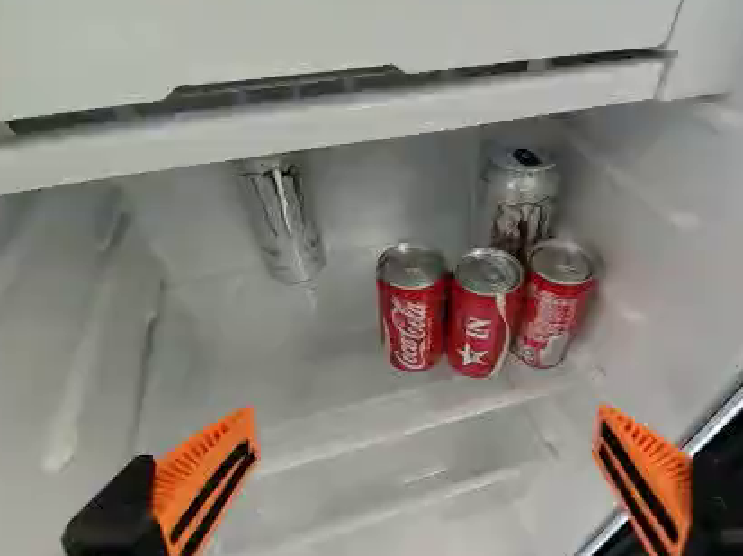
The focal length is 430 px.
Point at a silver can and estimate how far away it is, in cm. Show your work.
Location: (522, 204)
Edge pixels: (487, 201), (555, 209)
Size in the image = √((555 − 487)² + (209 − 201)²) = 68 px
True size ≈ 5.4 cm
Depth = focal length × true size / size in the image = 430 × 5.4 / 68 = 34.1 cm
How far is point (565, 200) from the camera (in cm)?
35.4
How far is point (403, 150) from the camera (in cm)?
43.6
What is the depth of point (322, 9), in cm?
14.4
